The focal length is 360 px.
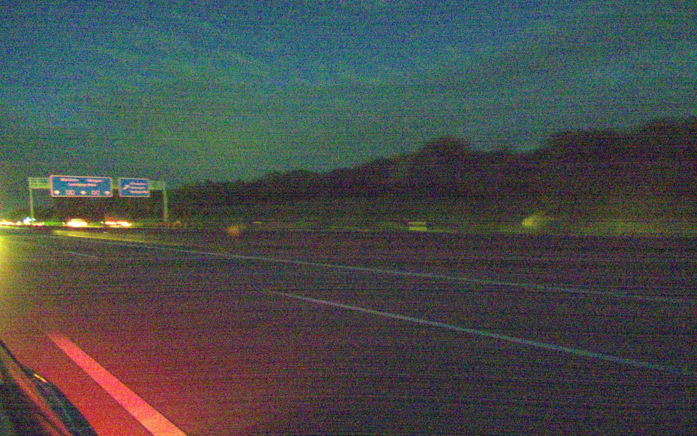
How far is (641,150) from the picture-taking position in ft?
88.0

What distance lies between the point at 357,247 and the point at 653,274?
310 inches

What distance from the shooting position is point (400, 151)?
1700 inches

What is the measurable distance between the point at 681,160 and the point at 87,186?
81618mm

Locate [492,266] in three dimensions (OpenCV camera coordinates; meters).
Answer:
(3.90, 1.27, 9.47)

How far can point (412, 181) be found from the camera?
40877 mm

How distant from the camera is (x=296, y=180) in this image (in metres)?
62.0

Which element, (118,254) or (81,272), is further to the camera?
(118,254)

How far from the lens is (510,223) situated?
1141 inches

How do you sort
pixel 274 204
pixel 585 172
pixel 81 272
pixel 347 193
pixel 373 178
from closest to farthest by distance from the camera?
1. pixel 81 272
2. pixel 585 172
3. pixel 373 178
4. pixel 347 193
5. pixel 274 204

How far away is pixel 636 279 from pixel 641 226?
1904cm

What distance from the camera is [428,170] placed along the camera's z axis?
4076 cm

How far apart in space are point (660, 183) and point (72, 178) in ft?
265

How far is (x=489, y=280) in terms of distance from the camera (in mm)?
8101

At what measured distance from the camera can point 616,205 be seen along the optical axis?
2603cm

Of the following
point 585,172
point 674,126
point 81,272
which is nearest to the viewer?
point 81,272

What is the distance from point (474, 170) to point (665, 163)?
1458 centimetres

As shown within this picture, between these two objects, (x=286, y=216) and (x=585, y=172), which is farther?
(x=286, y=216)

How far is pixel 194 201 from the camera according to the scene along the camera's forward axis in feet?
252

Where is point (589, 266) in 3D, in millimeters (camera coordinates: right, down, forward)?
(5542, 1092, 8146)

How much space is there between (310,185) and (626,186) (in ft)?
139

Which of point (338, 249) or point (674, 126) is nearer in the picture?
point (338, 249)

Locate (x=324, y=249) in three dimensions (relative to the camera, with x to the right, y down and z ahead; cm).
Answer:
(-71, 120, 1372)
